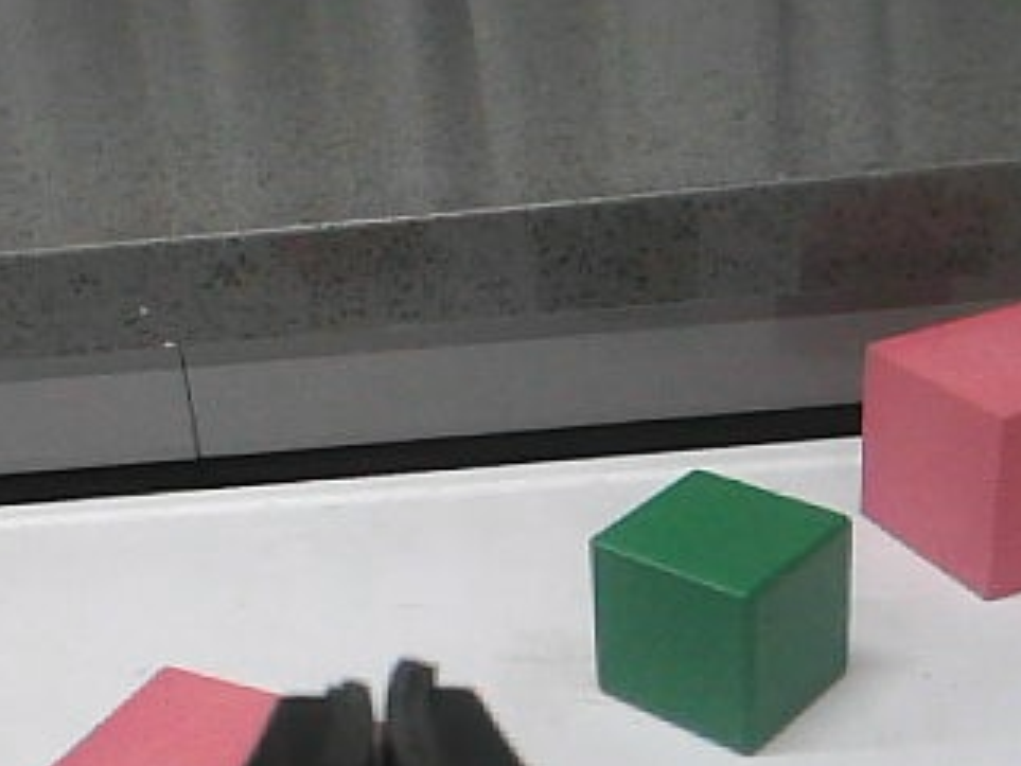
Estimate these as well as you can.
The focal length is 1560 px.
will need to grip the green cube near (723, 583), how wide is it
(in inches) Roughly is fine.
3 inches.
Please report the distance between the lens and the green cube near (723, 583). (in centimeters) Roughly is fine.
39 centimeters.
